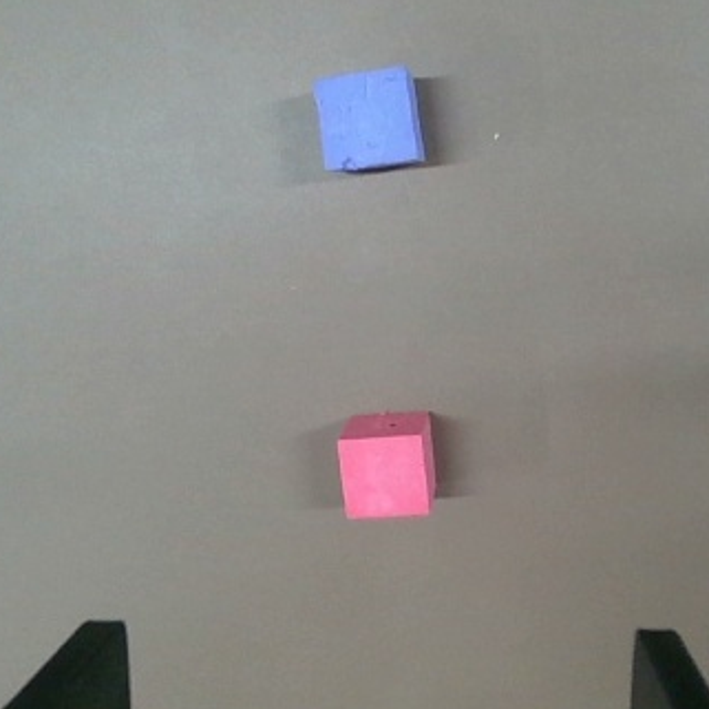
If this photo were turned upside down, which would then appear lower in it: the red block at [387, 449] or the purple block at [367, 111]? The purple block.
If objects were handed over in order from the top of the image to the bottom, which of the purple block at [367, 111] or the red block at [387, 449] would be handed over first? The purple block.
